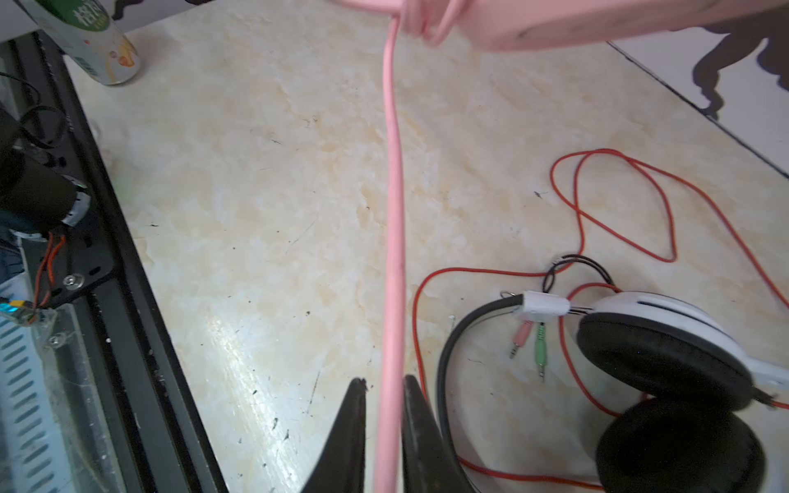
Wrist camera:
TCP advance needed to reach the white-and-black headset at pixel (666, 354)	7.0 centimeters
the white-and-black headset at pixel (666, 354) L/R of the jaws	right
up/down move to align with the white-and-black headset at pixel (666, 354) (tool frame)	down by 6.7 centimeters
